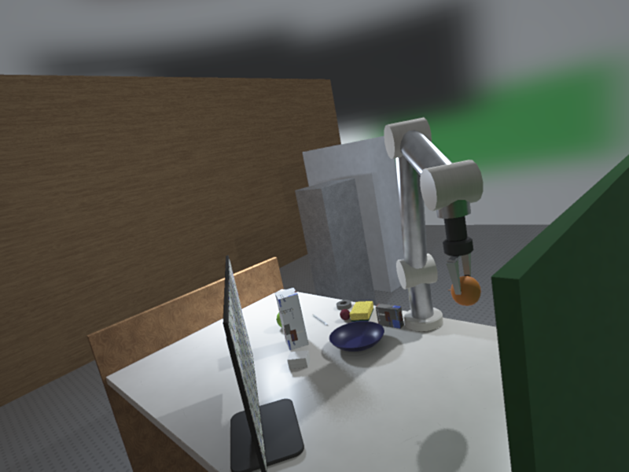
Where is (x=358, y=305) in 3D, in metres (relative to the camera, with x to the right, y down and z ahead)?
(0.174, 0.273, 1.555)

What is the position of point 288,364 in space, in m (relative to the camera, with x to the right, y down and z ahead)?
(-0.083, 0.406, 1.253)

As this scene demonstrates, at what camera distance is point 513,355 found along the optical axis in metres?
0.308

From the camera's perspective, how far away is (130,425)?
151.5 cm

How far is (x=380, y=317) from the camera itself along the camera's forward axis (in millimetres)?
1416

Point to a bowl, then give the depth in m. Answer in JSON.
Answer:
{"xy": [357, 336], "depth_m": 1.375}

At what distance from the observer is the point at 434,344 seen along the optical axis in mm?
1237

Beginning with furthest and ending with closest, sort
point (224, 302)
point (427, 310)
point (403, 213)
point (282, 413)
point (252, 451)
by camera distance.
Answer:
point (427, 310)
point (403, 213)
point (282, 413)
point (252, 451)
point (224, 302)

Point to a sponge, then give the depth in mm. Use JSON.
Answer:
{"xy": [362, 311], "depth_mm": 1492}

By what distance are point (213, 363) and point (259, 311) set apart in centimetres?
43.3

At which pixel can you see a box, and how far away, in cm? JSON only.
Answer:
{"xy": [298, 359], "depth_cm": 124.4}

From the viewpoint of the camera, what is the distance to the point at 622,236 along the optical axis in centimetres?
58.8

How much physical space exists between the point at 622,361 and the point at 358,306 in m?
0.994

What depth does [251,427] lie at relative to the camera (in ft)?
2.266

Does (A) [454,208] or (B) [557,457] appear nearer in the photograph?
(B) [557,457]

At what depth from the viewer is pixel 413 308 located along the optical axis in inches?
53.02

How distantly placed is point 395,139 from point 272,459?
33.75 inches

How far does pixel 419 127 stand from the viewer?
3.642 ft

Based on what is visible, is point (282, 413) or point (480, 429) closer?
point (480, 429)

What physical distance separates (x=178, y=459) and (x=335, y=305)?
0.912m
